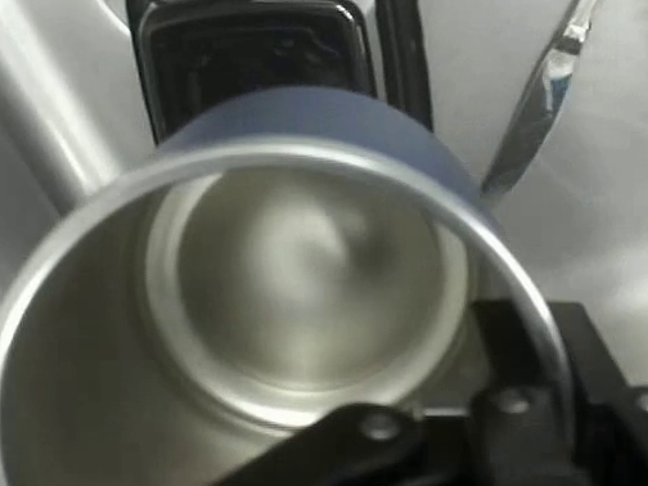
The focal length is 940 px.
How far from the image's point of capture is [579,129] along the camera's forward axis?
0.478m

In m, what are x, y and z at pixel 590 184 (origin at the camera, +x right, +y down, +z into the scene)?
(0.141, -0.031, 0.493)

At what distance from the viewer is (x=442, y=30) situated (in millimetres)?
464

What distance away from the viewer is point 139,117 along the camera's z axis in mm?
516

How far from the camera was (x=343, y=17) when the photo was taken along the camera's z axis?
1.438 feet

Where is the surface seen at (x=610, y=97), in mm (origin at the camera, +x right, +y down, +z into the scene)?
(143, -73, 467)

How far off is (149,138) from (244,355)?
0.319m

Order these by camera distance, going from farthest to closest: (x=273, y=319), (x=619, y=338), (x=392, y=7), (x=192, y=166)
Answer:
(x=619, y=338), (x=392, y=7), (x=273, y=319), (x=192, y=166)

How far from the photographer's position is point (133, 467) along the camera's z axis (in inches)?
7.53

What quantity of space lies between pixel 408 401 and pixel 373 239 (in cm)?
3.9

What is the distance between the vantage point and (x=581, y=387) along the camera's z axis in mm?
138

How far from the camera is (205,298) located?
0.219 m

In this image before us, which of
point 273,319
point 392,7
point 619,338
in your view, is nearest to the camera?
point 273,319

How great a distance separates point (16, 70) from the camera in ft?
1.665

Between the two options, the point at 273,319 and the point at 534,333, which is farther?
the point at 273,319

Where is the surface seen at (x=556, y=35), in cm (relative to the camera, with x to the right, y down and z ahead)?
(11.3, -10.1, 45.3)

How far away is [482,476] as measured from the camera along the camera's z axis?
0.105m

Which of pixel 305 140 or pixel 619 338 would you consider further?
pixel 619 338

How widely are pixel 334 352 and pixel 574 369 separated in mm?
91

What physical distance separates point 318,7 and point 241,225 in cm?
24.2

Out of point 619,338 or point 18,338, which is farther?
point 619,338

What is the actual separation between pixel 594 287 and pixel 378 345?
32.4 centimetres

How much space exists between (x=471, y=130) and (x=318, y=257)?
283 mm
